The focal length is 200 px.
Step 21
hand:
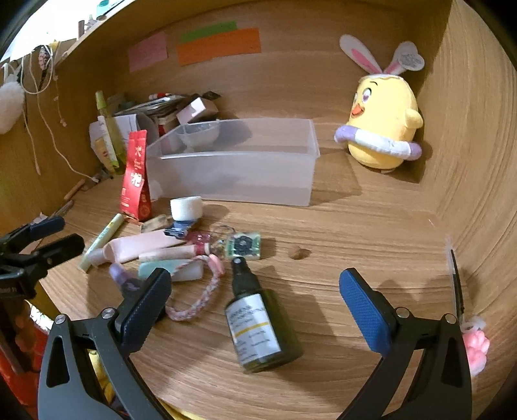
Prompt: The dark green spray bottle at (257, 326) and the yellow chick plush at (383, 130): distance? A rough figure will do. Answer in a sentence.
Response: That's roughly 30 centimeters.

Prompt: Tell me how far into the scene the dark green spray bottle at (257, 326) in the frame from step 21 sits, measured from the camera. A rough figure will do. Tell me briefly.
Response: Maybe 11 centimeters.

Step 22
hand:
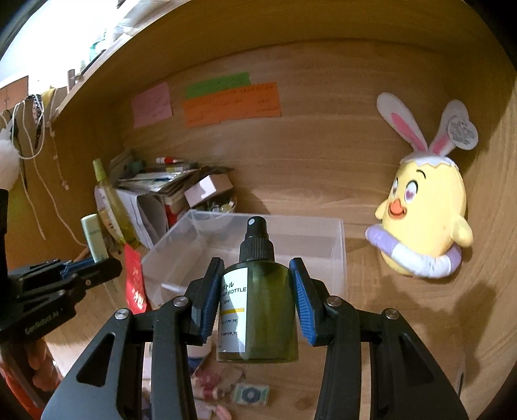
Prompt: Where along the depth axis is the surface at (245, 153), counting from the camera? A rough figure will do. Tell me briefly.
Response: 37 centimeters.

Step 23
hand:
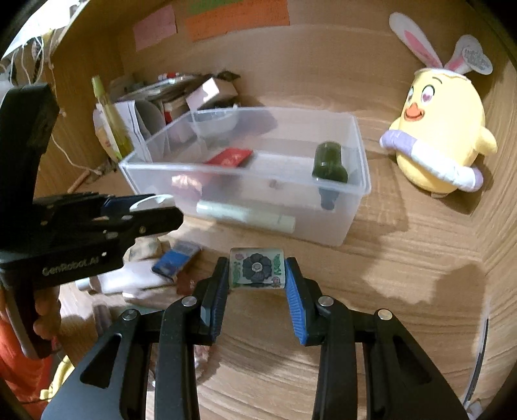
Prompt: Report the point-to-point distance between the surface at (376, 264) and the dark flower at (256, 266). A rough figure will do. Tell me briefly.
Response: 12 centimeters or so.

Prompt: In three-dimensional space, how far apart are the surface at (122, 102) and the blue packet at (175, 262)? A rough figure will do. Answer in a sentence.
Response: My estimate is 32 centimeters.

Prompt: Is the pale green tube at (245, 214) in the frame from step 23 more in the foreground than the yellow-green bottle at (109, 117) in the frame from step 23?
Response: Yep.

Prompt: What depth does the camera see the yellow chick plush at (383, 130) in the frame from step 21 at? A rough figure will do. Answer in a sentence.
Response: I'd estimate 23 centimeters.

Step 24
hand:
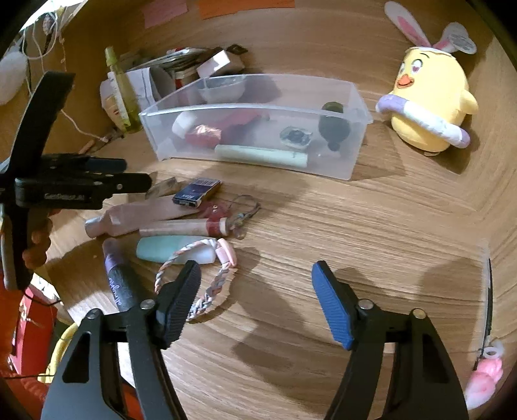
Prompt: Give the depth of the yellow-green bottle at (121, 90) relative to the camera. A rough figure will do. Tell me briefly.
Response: Depth: 28 centimeters.

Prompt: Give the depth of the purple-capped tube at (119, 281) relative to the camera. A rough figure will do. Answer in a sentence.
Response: Its depth is about 11 centimeters.

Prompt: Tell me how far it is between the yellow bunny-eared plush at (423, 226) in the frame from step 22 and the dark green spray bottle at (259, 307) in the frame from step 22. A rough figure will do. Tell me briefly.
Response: Somewhere around 22 centimeters.

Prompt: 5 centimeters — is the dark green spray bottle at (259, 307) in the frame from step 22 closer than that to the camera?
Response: Nope.

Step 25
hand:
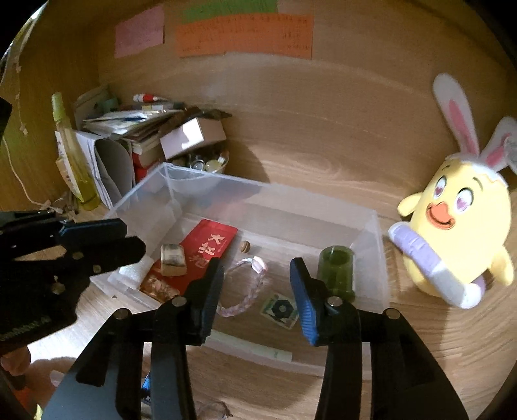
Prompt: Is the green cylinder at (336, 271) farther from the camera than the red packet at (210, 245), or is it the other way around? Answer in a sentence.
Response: The red packet is the farther one.

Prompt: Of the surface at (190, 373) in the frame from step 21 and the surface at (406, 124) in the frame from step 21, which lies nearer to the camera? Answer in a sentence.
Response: The surface at (190, 373) in the frame from step 21 sits closer.

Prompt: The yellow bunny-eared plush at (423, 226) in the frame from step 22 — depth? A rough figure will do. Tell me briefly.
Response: 18 centimeters or so.

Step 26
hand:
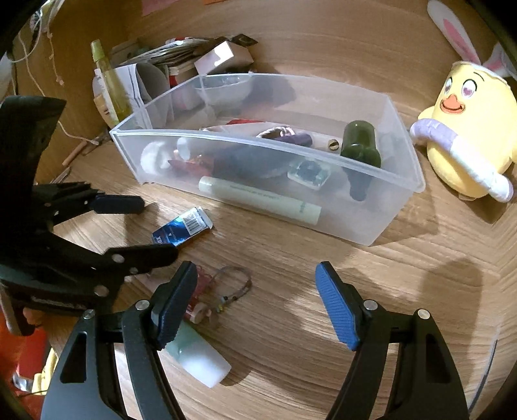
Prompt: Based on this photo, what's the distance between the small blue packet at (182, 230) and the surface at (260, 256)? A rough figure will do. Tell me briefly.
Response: Approximately 7 centimeters.

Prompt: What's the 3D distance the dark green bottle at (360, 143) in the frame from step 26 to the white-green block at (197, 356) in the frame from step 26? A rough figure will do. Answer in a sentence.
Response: They're about 21 centimeters apart.

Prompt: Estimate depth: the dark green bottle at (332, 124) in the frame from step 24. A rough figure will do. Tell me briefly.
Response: Close to 15 centimeters.

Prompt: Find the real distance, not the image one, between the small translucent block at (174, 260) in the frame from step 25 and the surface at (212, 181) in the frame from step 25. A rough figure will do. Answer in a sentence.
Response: The distance is about 10 centimeters.

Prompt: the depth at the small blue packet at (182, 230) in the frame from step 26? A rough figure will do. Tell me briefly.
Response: About 16 centimeters from the camera.

